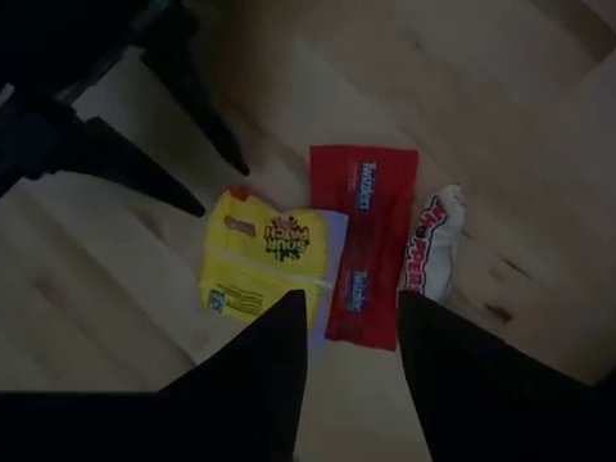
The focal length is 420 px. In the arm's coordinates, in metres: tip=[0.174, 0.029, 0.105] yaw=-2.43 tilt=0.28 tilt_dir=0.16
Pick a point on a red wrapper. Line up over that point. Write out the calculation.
Red wrapper: pixel (362, 177)
Spot straight below the gripper: (388, 226)
Error right in the image ≈ -0.015 m
Error up in the image ≈ 0.024 m
Image right, in the arm's axes = (cos(yaw), sin(yaw)) = (cos(-2.43), sin(-2.43)) = (-0.757, -0.653)
Image up, in the arm's axes = (-sin(yaw), cos(yaw)) = (0.653, -0.757)
Move = error right * image right + error up * image up = -0.015 * (-0.757, -0.653) + 0.024 * (0.653, -0.757) = (0.027, -0.008) m
Goal = tip + move = (0.174, 0.029) + (0.027, -0.008) = (0.201, 0.021) m
Length of the move = sqrt(0.027^2 + (-0.008)^2) = 0.028 m
Lined up before moving (within 0.02 m)? 0.028 >= 0.02, so no
